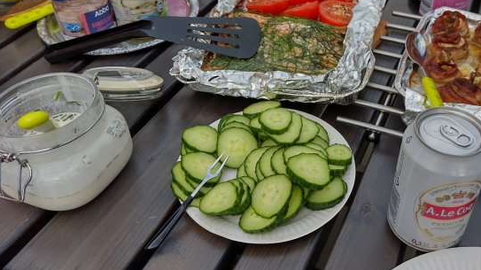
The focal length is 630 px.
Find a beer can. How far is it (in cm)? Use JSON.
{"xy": [438, 178], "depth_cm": 52.4}
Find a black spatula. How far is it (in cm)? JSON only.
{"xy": [173, 32], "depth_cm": 80.4}
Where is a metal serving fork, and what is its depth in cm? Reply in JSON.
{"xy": [184, 205], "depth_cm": 61.0}
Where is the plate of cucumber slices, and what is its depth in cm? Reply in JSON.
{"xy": [265, 174], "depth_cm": 61.8}
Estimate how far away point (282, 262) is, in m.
0.589
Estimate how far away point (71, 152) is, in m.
0.613
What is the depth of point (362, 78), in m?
0.766
